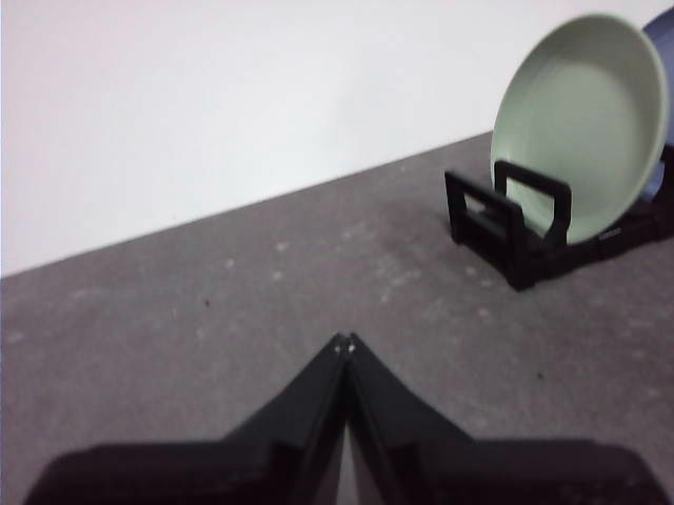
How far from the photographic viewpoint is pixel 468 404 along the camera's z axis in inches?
11.98

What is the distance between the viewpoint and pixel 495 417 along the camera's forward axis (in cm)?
29.1

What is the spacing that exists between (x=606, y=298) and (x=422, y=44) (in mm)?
507

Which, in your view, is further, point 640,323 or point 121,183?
point 121,183

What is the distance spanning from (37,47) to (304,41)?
1.109ft

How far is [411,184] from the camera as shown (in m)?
0.670

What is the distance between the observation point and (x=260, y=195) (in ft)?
2.442

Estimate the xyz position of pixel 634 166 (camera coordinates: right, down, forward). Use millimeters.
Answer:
(222, -67, 370)

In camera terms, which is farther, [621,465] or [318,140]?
[318,140]

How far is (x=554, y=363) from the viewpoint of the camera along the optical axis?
1.048 feet

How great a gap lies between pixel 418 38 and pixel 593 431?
618mm

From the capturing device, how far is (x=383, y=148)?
773 mm

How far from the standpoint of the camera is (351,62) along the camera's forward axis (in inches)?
27.73

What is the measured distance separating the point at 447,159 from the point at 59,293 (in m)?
0.558

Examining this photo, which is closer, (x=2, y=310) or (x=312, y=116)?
(x=2, y=310)

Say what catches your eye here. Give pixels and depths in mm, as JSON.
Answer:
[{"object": "green plate", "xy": [580, 122], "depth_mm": 429}]

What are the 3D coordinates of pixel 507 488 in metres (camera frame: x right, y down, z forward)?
(0.018, 0.026, 0.052)

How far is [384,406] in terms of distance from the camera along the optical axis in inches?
3.53
